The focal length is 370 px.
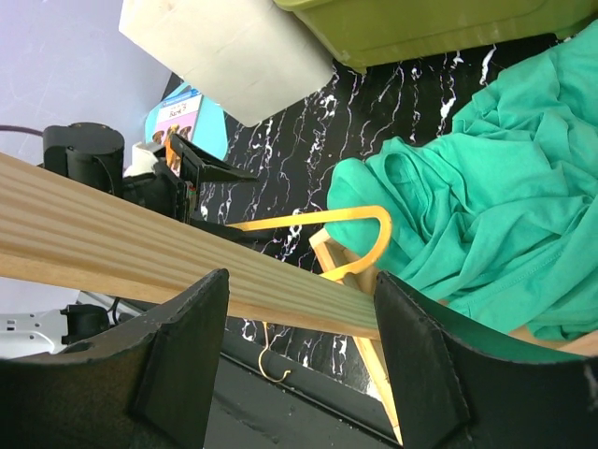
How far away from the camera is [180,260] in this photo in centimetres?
18.7

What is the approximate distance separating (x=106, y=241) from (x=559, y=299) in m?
0.321

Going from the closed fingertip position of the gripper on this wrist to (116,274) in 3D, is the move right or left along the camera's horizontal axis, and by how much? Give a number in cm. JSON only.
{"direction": "left", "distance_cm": 7.6}

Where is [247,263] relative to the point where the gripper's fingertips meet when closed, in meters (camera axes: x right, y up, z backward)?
(-0.034, -0.003, -0.088)

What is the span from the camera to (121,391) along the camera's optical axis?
0.063 metres

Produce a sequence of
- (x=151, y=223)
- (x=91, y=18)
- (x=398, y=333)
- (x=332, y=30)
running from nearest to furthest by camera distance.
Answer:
(x=398, y=333)
(x=151, y=223)
(x=332, y=30)
(x=91, y=18)

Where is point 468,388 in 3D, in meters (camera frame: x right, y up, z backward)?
(0.029, -0.028, -0.064)

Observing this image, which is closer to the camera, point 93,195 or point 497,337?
point 497,337

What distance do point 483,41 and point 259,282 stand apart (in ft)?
1.301

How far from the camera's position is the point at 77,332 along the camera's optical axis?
1.739 feet

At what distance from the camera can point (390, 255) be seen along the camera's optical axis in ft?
1.257

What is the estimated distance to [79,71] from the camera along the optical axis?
789mm

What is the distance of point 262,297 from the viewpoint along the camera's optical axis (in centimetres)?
22.6

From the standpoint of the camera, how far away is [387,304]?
12.4cm

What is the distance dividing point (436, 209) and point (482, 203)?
4.8cm

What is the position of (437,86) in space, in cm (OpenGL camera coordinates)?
(17.6, 18.5, -47.3)

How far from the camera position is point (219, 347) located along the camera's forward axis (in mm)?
134

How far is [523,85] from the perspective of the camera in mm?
338

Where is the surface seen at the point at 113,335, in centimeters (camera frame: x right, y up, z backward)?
(-4.4, -2.5, -8.4)

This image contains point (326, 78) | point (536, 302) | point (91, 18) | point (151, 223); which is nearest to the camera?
point (151, 223)

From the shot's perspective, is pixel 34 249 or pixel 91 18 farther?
pixel 91 18

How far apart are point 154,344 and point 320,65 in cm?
56.6

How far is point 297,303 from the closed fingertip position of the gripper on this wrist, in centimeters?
11.3

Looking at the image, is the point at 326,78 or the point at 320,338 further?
the point at 326,78

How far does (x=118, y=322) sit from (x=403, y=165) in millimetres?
611

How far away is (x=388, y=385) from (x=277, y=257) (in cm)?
25.1

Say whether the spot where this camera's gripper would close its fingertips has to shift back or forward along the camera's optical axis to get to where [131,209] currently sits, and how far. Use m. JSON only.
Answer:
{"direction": "forward", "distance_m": 0.030}
